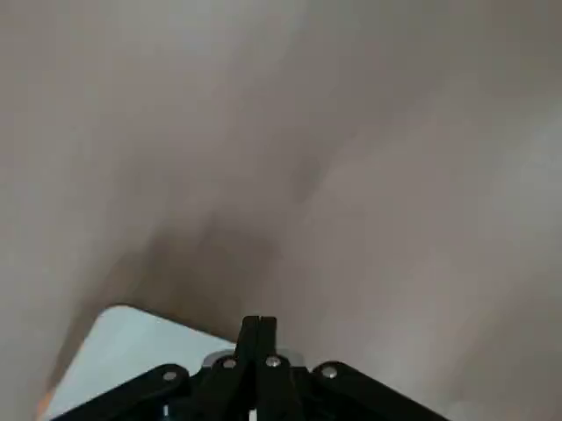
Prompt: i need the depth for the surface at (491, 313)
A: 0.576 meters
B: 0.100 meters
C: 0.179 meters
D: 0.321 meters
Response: D

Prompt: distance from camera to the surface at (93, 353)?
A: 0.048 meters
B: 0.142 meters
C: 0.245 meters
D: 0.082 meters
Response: C

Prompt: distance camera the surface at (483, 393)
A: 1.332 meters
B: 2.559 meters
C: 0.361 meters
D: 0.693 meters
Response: C

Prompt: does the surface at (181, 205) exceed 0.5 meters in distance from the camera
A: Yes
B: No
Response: B

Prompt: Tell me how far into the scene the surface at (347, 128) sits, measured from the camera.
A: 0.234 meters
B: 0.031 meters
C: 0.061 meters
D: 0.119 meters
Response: A

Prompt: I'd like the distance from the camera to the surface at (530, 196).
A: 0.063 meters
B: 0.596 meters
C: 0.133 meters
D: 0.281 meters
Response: D

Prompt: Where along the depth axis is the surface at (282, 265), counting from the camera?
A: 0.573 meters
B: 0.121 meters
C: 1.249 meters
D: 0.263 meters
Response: D

